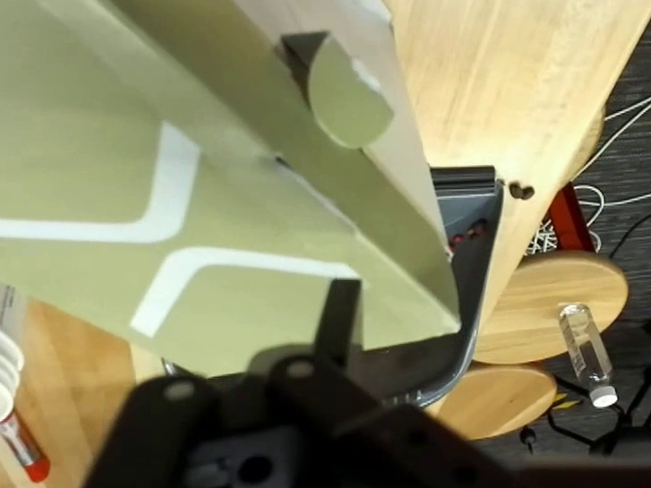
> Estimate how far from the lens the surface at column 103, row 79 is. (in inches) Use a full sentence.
Along the camera's viewing axis, the surface at column 103, row 79 is 6 in out.
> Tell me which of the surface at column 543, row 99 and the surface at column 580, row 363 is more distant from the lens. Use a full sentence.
Between the surface at column 580, row 363 and the surface at column 543, row 99, the one that lies farther from the camera is the surface at column 580, row 363.
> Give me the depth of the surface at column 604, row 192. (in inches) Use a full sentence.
Looking through the camera, the surface at column 604, row 192 is about 71 in away.
